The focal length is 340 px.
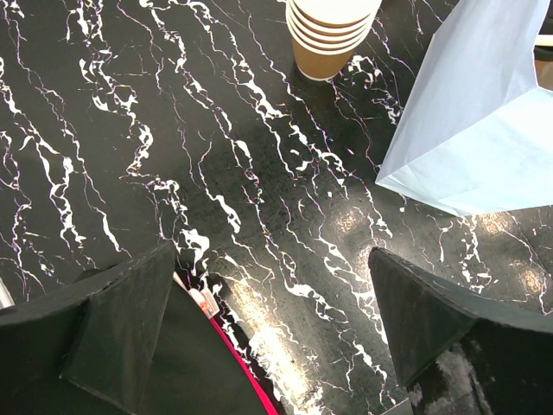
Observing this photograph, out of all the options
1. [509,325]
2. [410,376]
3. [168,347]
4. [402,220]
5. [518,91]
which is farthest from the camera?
[402,220]

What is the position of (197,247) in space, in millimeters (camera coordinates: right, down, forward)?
(-99, 46, 416)

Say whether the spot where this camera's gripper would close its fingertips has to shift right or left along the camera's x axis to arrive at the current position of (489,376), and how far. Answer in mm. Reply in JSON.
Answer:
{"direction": "right", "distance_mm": 44}

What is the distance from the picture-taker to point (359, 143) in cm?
42.1

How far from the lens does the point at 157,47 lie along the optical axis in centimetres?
43.6

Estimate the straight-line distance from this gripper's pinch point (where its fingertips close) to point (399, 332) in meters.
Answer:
0.060

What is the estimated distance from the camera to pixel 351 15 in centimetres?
28.8

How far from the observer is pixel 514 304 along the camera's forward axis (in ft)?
1.325

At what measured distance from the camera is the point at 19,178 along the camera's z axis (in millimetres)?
427

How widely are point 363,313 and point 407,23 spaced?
14.65 inches

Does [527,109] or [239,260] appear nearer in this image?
[527,109]

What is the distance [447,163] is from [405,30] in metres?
0.259

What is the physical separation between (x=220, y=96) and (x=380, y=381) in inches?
15.87

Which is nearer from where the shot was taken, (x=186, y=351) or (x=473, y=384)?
(x=473, y=384)

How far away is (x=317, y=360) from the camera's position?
1.325 feet

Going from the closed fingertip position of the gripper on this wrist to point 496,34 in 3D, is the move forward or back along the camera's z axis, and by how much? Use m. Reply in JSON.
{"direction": "forward", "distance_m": 0.054}

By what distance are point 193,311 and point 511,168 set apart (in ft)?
1.020

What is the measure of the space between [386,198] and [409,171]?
3.87 inches

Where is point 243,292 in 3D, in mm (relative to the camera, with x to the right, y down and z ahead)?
(-42, 100, 411)

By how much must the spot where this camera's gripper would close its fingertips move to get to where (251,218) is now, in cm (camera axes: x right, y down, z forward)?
(-3.1, -1.0, 26.8)

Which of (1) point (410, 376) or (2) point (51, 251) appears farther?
(2) point (51, 251)

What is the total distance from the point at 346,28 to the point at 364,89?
137 millimetres

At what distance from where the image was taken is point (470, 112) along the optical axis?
0.205 metres

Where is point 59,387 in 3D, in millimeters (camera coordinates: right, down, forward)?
(-46, 37, 70)

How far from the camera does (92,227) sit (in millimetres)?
421

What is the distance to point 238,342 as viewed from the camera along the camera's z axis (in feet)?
1.335

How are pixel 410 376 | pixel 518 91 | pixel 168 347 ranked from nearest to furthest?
pixel 410 376 < pixel 518 91 < pixel 168 347
